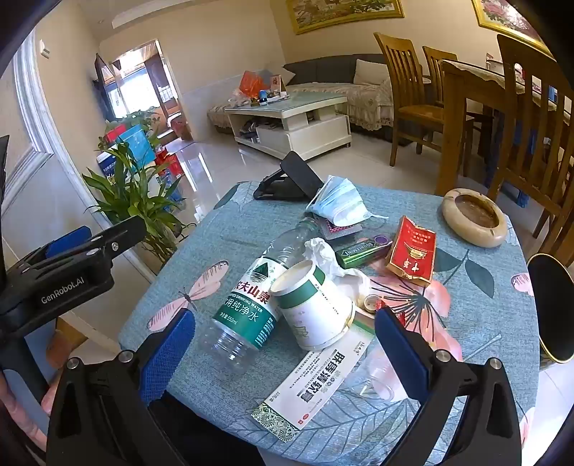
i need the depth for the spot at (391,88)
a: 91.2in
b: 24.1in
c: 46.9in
c

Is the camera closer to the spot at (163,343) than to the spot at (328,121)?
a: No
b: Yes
b

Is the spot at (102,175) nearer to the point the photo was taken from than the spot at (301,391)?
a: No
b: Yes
a

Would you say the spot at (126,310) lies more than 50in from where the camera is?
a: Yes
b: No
b

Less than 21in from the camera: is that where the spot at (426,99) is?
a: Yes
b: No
b

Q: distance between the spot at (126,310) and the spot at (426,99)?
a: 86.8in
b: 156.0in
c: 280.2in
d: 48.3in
a

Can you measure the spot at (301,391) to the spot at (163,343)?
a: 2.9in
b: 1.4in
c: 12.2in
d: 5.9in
d

